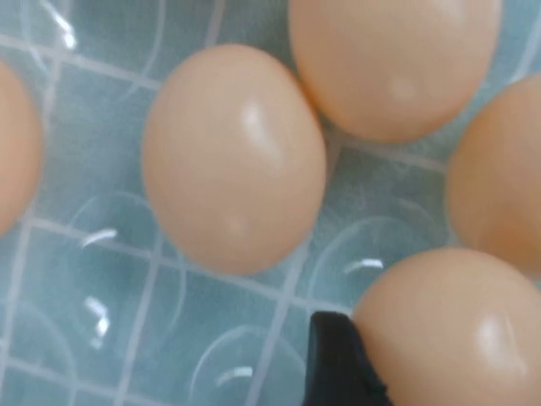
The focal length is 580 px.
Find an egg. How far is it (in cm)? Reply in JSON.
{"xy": [234, 160], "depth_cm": 11.5}
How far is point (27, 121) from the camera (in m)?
0.140
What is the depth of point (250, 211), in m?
0.118
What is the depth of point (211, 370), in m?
0.177
